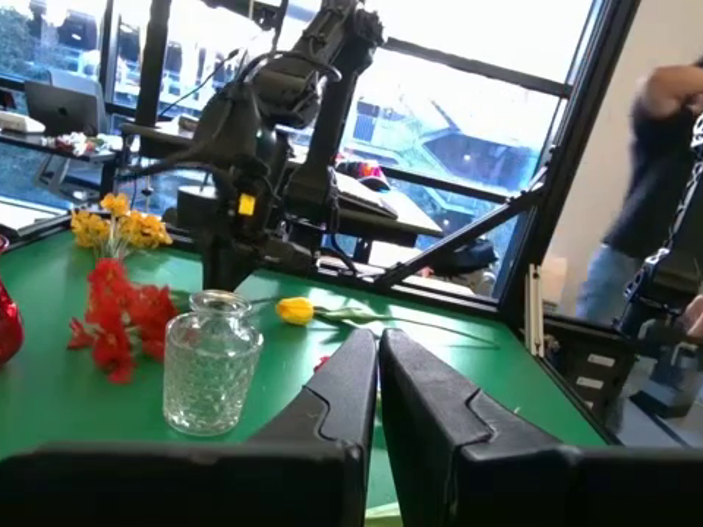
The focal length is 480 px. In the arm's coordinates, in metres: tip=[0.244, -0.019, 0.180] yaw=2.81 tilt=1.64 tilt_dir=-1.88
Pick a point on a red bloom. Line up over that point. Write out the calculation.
Red bloom: pixel (84, 338)
Where the gripper would land: below the image
Offset right in the image ≈ -0.209 m
Offset up in the image ≈ 0.311 m
Image right, in the arm's axes = (cos(yaw), sin(yaw)) = (cos(2.81), sin(2.81)) = (-0.946, 0.326)
Image up, in the arm's axes = (-sin(yaw), cos(yaw)) = (-0.326, -0.946)
Move = offset right · image right + offset up · image up = -0.209 · (-0.946, 0.326) + 0.311 · (-0.326, -0.946) = (0.096, -0.362) m
Goal = tip + move = (0.244, -0.019) + (0.096, -0.362) = (0.340, -0.381) m
Length of the move = √(0.096² + (-0.362)²) = 0.375 m
Lined up before the move (within 0.02 m)? 0.375 ≥ 0.02, so no
